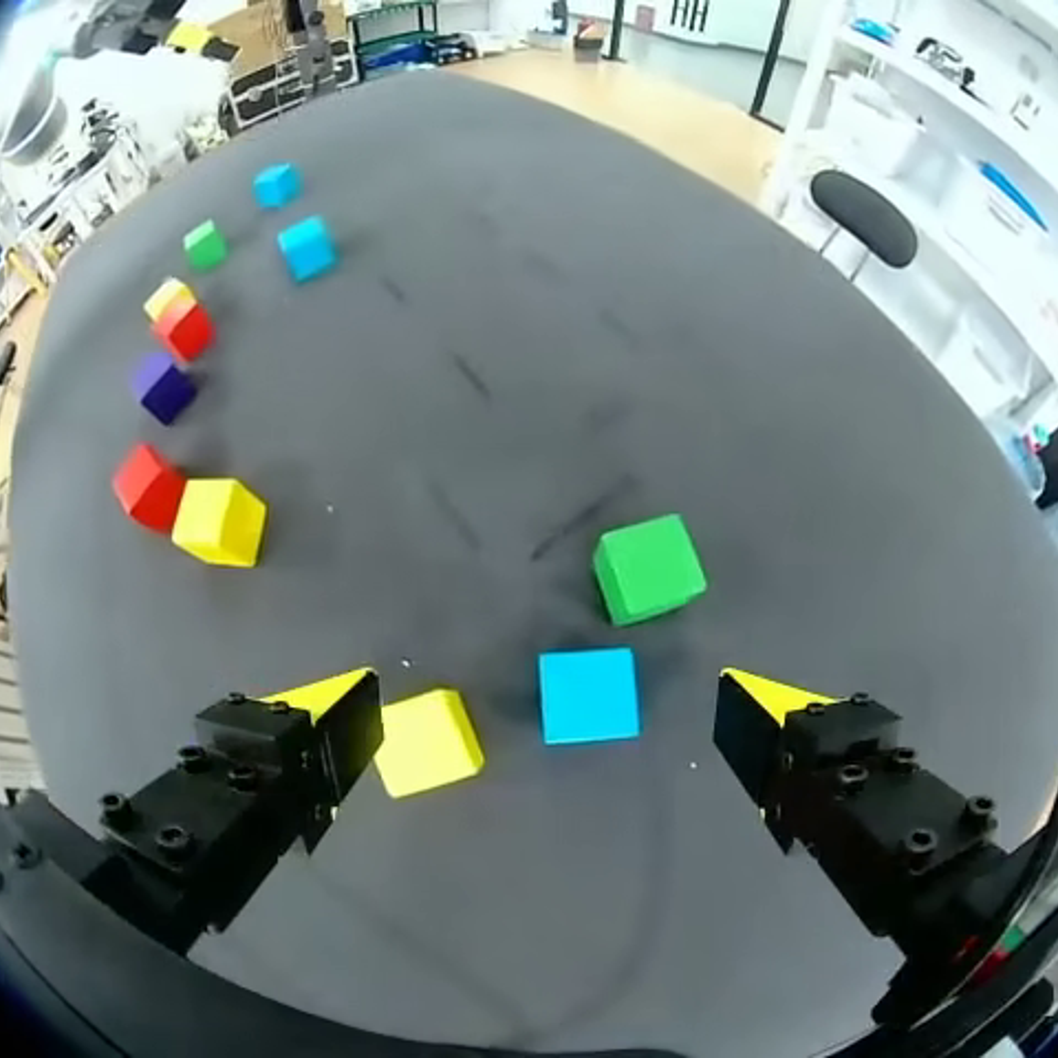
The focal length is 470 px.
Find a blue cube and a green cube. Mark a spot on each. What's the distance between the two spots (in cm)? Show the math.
Blue cube: pixel (587, 693), depth ≈ 13.8 cm
Green cube: pixel (649, 567), depth ≈ 15.6 cm
Gap across the image ≈ 4.3 cm
Depth gap = 15.6 - 13.8 = 1.8 cm
Distance = √(gap across the image² + depth gap²) = √(4.3² + 1.8²) = 4.7 cm
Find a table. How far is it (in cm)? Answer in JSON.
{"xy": [549, 331], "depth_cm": 23.3}
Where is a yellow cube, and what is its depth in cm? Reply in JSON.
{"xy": [428, 739], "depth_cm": 13.0}
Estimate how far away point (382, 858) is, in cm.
13.4
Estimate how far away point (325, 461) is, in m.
0.197
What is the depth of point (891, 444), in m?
0.224
